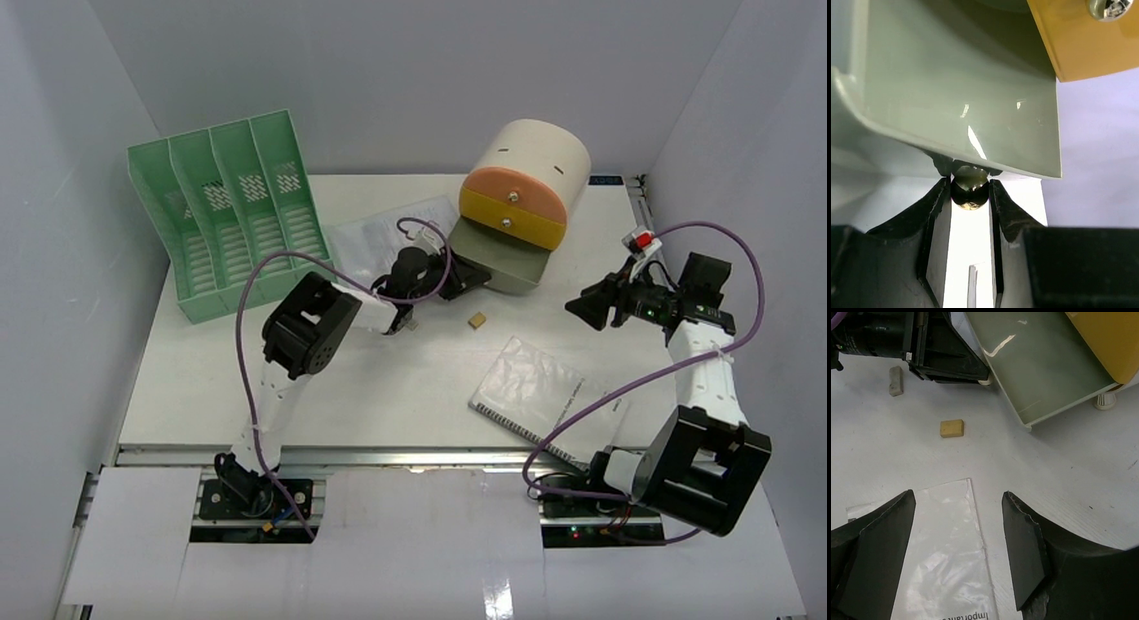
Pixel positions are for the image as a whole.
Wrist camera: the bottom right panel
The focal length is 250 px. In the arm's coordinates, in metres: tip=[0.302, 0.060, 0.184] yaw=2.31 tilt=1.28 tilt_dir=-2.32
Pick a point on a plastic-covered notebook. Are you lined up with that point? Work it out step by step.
Plastic-covered notebook: at (936, 562)
Spot straight below the gripper: (1000, 534)
Gap right in the picture ≈ -0.079 m
Gap up in the picture ≈ -0.032 m
Picture right, in the arm's axes = (cos(yaw), sin(yaw)) = (cos(2.31), sin(2.31)) = (-0.674, 0.739)
Picture up, in the arm's axes = (-sin(yaw), cos(yaw)) = (-0.739, -0.674)
Move = gap right × picture right + gap up × picture up = -0.079 × (-0.674, 0.739) + (-0.032) × (-0.739, -0.674) = (0.077, -0.037) m
Target = tip + move = (0.302, 0.060) + (0.077, -0.037) = (0.379, 0.023) m
Distance to move = √(0.077² + (-0.037)²) = 0.085 m
Lined up (within 0.02 m)? 0.085 ≥ 0.02, so no
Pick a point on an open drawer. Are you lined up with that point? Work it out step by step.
Open drawer: at (1044, 370)
Spot straight below the gripper: (1000, 534)
Gap right in the picture ≈ 0.073 m
Gap up in the picture ≈ 0.216 m
Picture right, in the arm's axes = (cos(yaw), sin(yaw)) = (cos(2.31), sin(2.31)) = (-0.674, 0.739)
Picture up, in the arm's axes = (-sin(yaw), cos(yaw)) = (-0.739, -0.674)
Move = gap right × picture right + gap up × picture up = 0.073 × (-0.674, 0.739) + 0.216 × (-0.739, -0.674) = (-0.209, -0.092) m
Target = tip + move = (0.302, 0.060) + (-0.209, -0.092) = (0.093, -0.032) m
Distance to move = √((-0.209)² + (-0.092)²) = 0.228 m
Lined up (within 0.02 m)? 0.228 ≥ 0.02, so no
